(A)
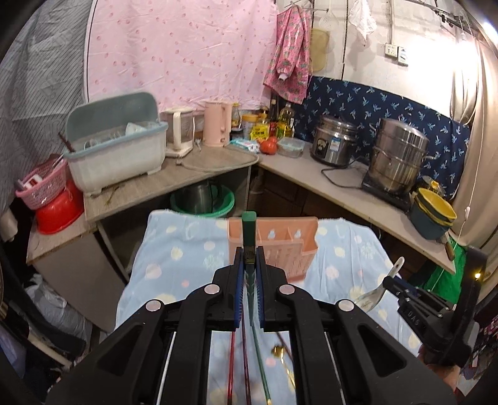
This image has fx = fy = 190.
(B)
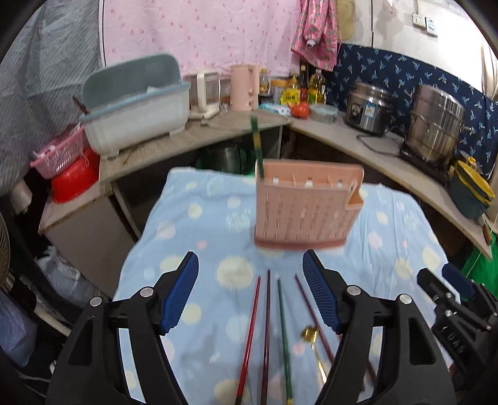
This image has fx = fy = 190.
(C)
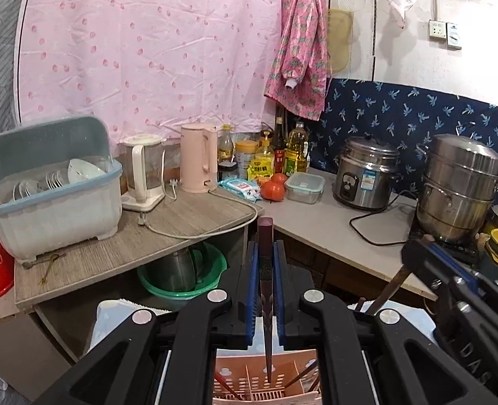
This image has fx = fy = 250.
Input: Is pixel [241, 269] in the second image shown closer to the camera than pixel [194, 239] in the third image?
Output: Yes
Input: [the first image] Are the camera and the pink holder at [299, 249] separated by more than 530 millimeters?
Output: No
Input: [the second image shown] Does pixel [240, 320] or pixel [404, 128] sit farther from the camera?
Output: Pixel [404, 128]
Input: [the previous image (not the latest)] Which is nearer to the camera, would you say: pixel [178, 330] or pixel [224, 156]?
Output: Pixel [178, 330]
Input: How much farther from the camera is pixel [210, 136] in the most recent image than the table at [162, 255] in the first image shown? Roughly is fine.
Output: 373 millimeters
